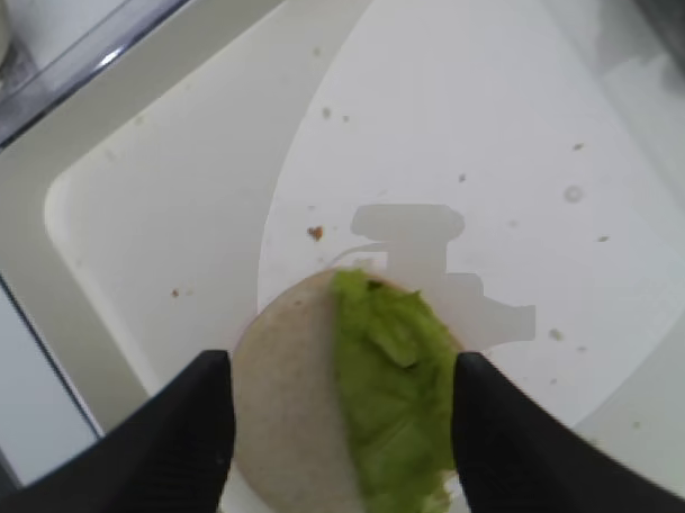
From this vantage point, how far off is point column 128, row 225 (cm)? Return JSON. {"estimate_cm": 21.3}
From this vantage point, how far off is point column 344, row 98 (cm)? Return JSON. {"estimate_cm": 20.0}
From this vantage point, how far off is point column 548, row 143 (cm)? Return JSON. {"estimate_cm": 19.2}
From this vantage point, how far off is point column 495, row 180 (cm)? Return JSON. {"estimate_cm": 19.5}
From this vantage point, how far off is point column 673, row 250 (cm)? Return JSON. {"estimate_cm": 19.0}
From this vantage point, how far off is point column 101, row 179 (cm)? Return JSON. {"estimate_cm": 21.3}
